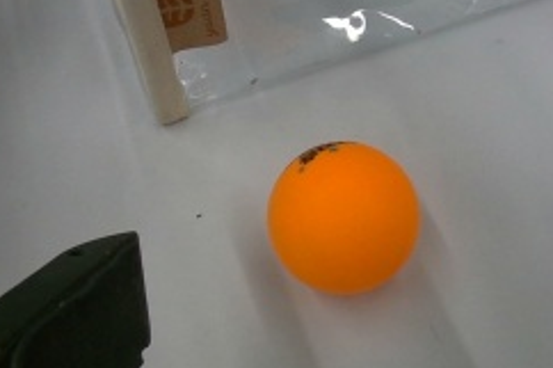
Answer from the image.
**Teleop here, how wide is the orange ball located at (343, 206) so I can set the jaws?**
0.037 m

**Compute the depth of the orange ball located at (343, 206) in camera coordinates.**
0.115 m

